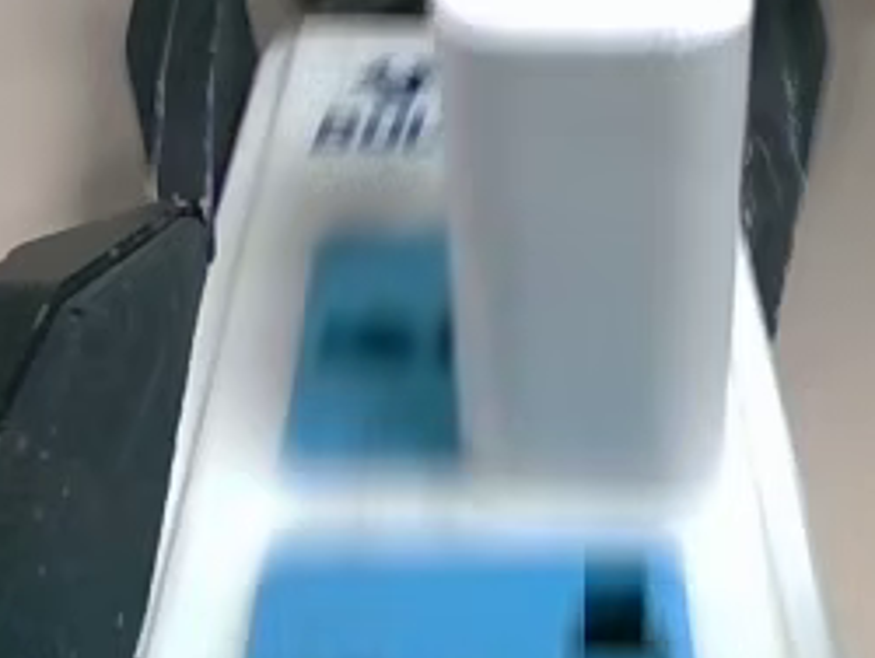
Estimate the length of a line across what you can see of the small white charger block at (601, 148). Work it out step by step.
True size ≈ 2.5 cm
Edges: (442, 148), (743, 148)
Size in pixels = 743 − 442 = 301 px
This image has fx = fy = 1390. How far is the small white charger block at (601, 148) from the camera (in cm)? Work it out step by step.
Depth = focal length × true size ÷ size in pixels = 1390 × 2.5 ÷ 301 = 11.5 cm
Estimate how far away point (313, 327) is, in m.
0.14
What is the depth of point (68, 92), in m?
0.23
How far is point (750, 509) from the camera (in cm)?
12.7
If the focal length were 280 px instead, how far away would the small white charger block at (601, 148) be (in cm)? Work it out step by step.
Depth = focal length × true size ÷ size in pixels = 280 × 2.5 ÷ 301 = 2.3 cm
